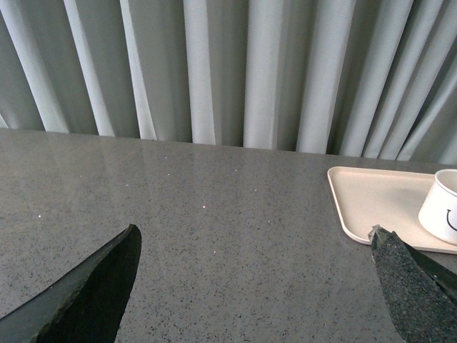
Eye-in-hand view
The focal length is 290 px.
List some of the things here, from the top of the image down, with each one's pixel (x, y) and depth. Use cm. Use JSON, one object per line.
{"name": "gray curtain", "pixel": [357, 78], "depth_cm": 59.5}
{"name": "beige tray", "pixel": [364, 199], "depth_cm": 52.3}
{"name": "white mug", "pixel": [438, 214], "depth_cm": 40.5}

